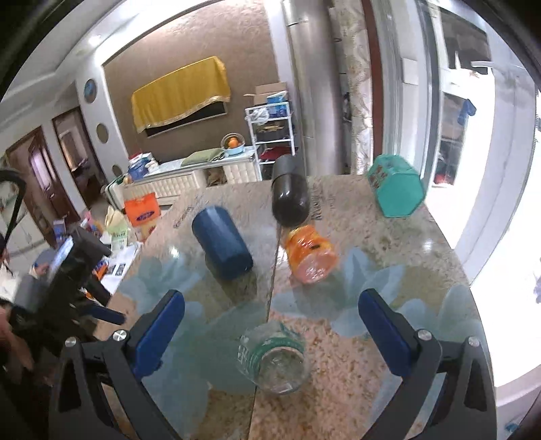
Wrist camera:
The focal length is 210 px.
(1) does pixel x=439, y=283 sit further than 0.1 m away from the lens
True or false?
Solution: true
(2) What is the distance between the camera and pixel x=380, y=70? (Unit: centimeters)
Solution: roughly 96.5 cm
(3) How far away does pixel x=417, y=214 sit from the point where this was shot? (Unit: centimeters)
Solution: roughly 35.8 cm
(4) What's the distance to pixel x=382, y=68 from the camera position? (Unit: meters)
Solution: roughly 0.950 m
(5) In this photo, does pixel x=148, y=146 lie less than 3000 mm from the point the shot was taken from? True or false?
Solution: true
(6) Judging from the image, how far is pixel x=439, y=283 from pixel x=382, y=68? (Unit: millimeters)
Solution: roughly 1482 mm
